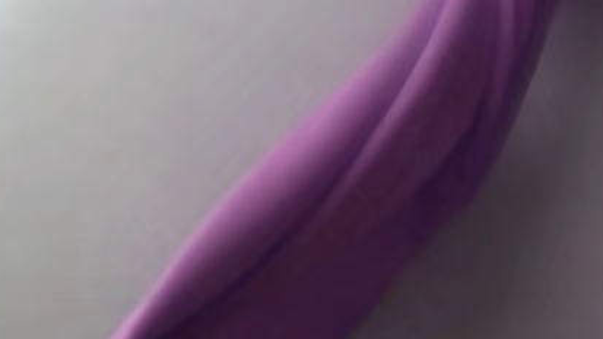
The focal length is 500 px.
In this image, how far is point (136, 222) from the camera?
0.959ft

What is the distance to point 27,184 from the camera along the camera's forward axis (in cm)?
31.3

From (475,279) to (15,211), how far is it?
299mm

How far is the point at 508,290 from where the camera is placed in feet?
0.828

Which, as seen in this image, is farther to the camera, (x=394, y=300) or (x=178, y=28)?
(x=178, y=28)

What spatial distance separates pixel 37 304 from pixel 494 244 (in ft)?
0.924

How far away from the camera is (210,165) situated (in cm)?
29.7

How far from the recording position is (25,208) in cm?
30.8

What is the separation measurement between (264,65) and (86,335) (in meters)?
0.202

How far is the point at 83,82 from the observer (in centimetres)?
33.2

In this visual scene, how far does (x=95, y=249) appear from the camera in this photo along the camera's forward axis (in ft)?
0.955

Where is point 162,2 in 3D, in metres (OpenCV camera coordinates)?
(-0.092, -0.123, 0.342)

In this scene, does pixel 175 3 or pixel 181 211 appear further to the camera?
pixel 175 3

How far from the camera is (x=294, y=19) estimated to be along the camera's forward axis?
321 mm

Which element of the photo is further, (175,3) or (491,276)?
(175,3)

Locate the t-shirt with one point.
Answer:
(380, 158)

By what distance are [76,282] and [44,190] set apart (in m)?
0.072

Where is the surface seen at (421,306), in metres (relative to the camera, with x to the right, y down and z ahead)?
(0.066, 0.067, 0.256)
